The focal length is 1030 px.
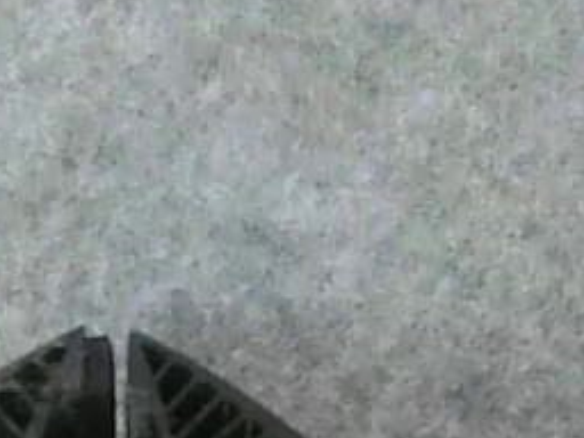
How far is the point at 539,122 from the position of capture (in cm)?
14.6

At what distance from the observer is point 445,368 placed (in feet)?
0.465

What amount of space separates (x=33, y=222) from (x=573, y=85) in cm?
7.6

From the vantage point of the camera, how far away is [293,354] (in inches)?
5.39

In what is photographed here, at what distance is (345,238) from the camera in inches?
5.49

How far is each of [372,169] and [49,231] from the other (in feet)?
0.144

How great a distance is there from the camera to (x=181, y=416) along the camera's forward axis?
0.113 m

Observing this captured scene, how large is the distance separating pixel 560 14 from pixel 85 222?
2.78 inches

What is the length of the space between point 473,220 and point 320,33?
33 mm

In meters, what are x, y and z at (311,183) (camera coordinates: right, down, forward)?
(0.003, -0.005, 0.139)

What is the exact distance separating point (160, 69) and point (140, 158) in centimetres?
1.2

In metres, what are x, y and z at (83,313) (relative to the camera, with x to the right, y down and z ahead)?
(-0.027, 0.012, 0.132)

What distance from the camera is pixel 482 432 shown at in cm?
14.2

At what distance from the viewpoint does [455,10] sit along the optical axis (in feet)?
0.473

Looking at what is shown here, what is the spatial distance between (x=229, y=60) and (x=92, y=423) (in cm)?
5.2

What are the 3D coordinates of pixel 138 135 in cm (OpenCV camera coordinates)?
(-2.0, -1.1, 13.5)

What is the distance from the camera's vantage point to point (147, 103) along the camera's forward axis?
0.135m

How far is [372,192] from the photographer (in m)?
0.140
